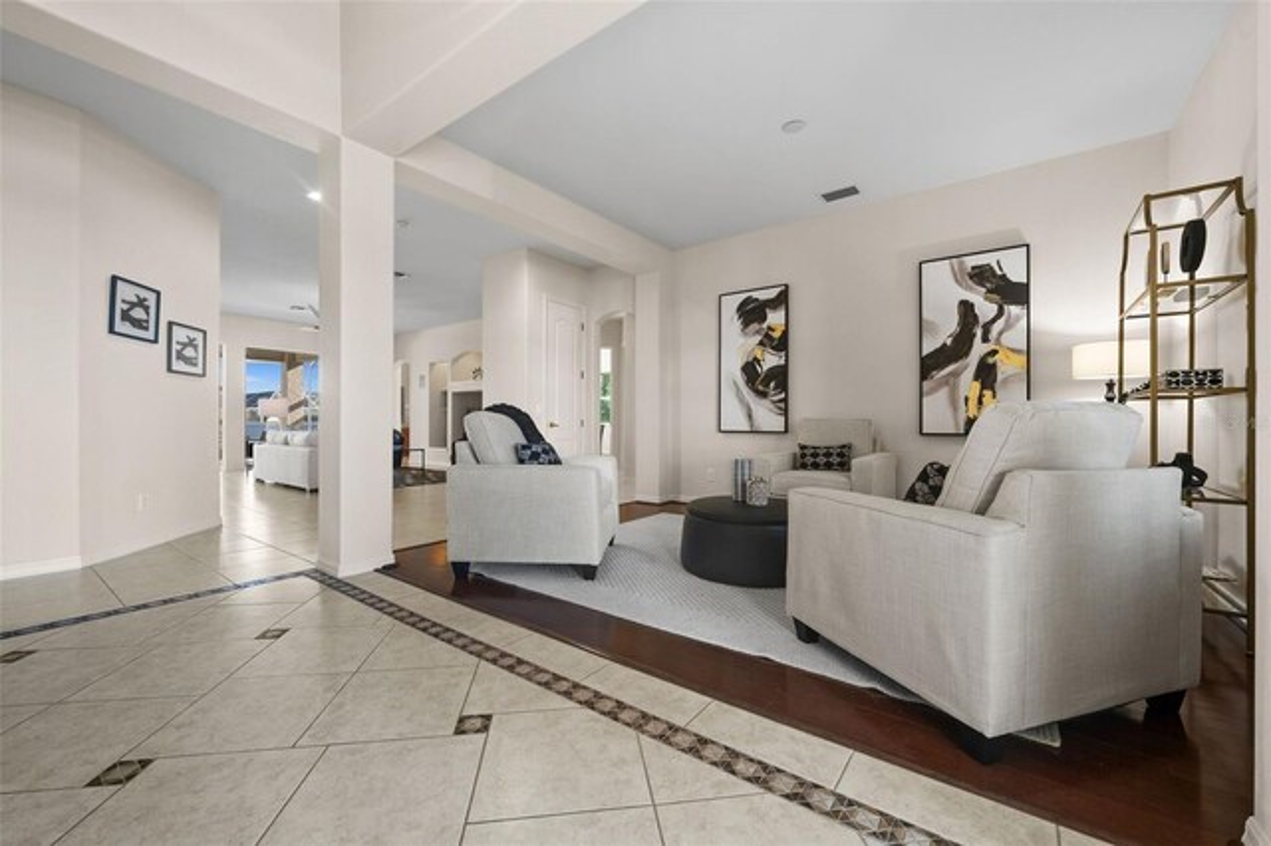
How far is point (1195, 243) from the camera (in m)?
2.439
